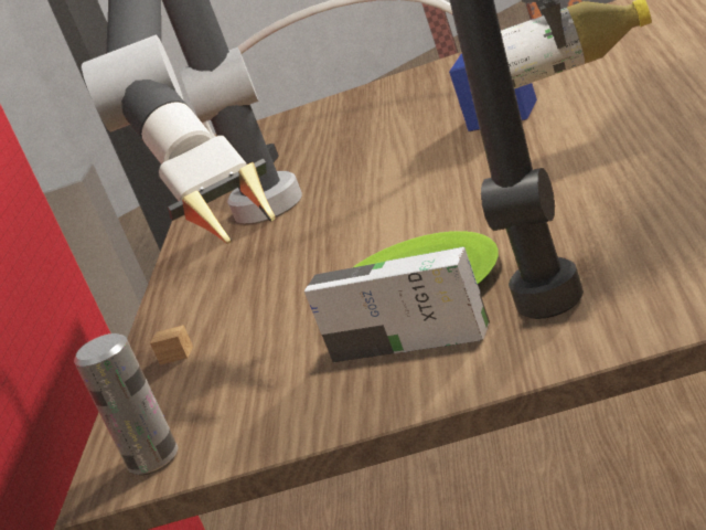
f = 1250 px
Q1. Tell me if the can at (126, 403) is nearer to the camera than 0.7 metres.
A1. No.

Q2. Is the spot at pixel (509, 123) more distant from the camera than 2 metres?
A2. No.

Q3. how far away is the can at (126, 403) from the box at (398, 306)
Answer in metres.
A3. About 0.28 metres.

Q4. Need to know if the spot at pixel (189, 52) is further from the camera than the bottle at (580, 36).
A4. Yes.

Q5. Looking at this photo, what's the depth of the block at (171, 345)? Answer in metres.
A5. About 1.41 metres.

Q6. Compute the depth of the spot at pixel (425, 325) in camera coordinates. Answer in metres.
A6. About 1.23 metres.

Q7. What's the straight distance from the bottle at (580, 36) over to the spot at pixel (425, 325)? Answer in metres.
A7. About 0.40 metres.

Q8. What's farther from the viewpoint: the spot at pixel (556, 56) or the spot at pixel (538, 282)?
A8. The spot at pixel (556, 56).

